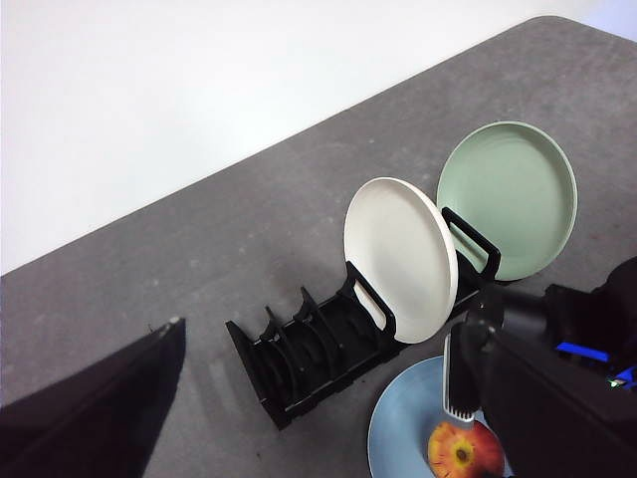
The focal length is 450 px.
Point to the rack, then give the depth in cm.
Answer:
[299,368], 54.9 cm

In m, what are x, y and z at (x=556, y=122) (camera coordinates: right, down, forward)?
(0.406, -0.205, 0.799)

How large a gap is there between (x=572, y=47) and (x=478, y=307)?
86.5 cm

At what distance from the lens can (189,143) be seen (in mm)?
821

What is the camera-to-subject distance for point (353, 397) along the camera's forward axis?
1.775 ft

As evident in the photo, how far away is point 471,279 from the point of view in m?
0.589

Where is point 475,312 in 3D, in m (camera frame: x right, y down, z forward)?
(0.109, 0.053, 0.331)

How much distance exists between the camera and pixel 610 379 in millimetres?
285

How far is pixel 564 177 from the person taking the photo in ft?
1.702

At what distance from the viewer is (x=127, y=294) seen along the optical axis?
0.713 meters

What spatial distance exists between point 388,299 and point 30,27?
1.961 feet

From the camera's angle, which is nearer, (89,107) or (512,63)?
(89,107)

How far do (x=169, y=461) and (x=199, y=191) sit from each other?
1.579ft

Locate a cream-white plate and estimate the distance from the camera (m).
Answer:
(398, 258), 0.559 m

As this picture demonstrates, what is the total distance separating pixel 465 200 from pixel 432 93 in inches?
15.54

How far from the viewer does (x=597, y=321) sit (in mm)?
297

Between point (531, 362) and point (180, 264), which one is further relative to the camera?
point (180, 264)

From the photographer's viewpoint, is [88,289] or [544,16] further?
[544,16]

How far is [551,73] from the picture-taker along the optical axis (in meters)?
0.899
